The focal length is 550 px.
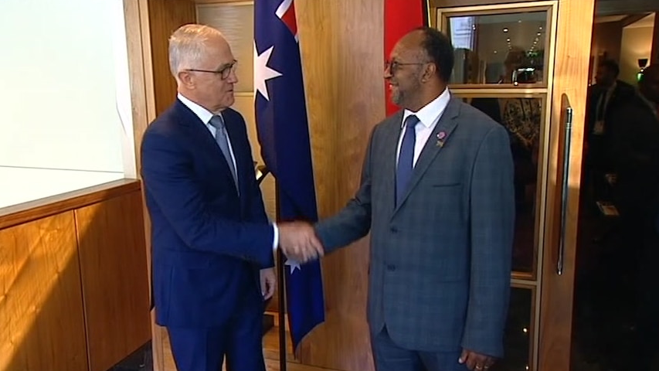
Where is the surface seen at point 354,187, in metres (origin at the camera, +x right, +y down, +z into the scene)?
(0.11, 0.01, 2.53)

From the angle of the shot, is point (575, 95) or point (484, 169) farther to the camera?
point (575, 95)

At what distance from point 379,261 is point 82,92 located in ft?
6.62

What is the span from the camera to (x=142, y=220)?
2736 millimetres

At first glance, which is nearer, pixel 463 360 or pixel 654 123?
pixel 463 360

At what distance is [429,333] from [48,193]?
7.93ft

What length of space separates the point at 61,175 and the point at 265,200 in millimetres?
1131

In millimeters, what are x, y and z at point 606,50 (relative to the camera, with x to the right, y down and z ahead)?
(1087, -529, 2173)

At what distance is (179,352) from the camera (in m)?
1.82

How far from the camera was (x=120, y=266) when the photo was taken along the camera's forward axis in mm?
2606

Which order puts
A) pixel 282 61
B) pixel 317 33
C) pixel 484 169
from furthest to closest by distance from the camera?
1. pixel 317 33
2. pixel 282 61
3. pixel 484 169

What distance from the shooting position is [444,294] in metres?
1.57

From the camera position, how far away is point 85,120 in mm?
2917

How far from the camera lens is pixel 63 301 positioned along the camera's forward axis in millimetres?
2298

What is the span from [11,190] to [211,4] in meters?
1.63

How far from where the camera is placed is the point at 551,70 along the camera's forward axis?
217 cm

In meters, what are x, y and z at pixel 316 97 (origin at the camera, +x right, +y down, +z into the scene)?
(-0.06, -0.40, 2.50)

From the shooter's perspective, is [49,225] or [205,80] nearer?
[205,80]

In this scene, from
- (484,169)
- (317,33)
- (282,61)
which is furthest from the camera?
(317,33)

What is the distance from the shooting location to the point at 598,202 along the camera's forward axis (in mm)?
2375

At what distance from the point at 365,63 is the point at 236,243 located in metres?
1.08

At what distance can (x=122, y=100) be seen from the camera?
2.71m

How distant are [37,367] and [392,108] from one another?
174 cm
